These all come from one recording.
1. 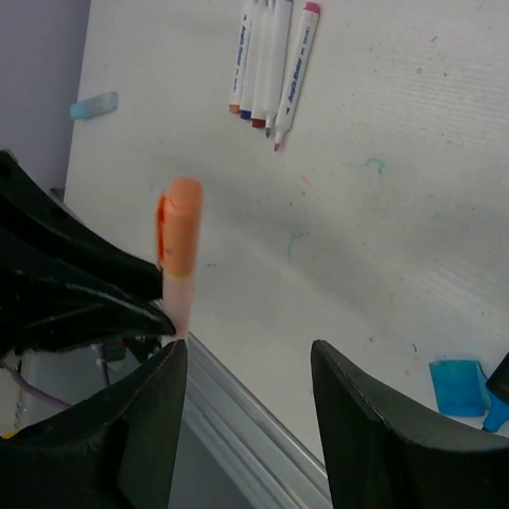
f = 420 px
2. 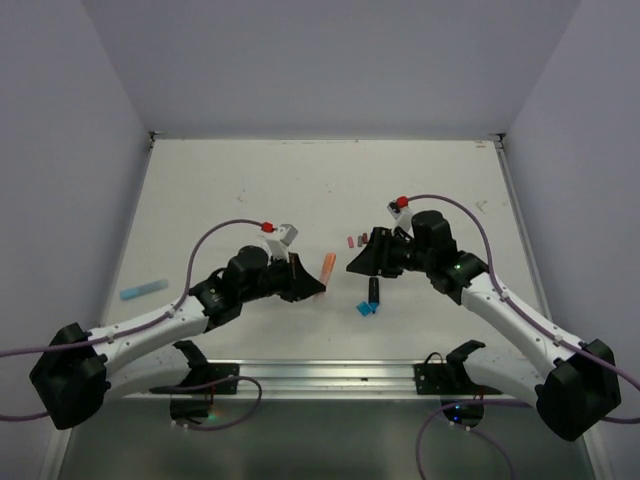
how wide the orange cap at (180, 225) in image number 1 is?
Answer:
Something like 0.018 m.
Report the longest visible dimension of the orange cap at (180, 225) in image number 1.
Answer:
0.042 m or so.
